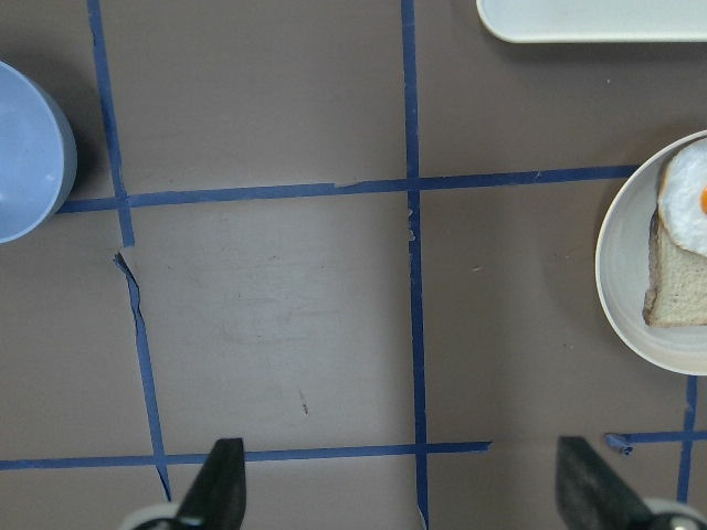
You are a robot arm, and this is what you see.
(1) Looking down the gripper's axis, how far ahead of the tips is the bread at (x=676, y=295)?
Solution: 25.8 centimetres
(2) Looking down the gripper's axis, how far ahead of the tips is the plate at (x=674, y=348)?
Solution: 27.2 centimetres
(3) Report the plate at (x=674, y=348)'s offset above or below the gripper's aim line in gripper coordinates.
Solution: down by 4.2 centimetres
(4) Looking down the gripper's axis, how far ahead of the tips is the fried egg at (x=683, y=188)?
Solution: 24.2 centimetres
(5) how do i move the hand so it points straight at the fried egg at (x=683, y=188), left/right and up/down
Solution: right by 23.4 centimetres, then up by 9.1 centimetres
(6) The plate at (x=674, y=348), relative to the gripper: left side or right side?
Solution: right
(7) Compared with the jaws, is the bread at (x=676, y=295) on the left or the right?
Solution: right
